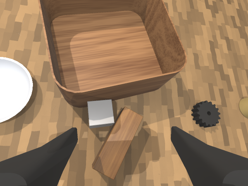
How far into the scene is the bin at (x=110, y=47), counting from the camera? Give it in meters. 0.270 m
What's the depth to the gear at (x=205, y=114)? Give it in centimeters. 25.2 cm
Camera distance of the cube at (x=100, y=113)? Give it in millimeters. 203 mm
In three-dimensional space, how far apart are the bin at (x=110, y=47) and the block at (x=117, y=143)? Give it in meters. 0.161 m
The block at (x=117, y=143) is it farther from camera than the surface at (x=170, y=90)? Nope
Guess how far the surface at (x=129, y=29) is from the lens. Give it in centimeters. 29.1 cm
